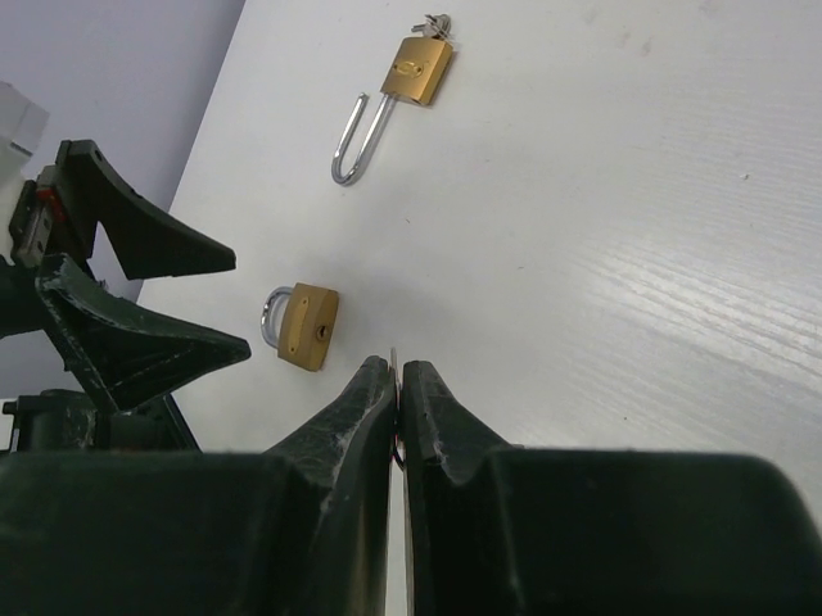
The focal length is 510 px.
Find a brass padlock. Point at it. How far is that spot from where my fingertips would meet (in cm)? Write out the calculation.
Where the fingertips would meet: at (399, 367), depth ≈ 14.9 cm
Brass padlock: at (301, 343), depth ≈ 40.1 cm
Forward = object depth - fingertip depth = 40.1 - 14.9 = 25.2 cm
Right of the fingertips ≈ -8.2 cm
Down from the fingertips ≈ 1.3 cm
Straight-line distance = sqrt(forward^2 + right^2 + down^2) = sqrt(25.2^2 + (-8.2)^2 + 1.3^2) = 26.5 cm
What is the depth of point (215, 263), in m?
0.37
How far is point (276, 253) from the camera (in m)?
0.49
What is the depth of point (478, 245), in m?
0.32
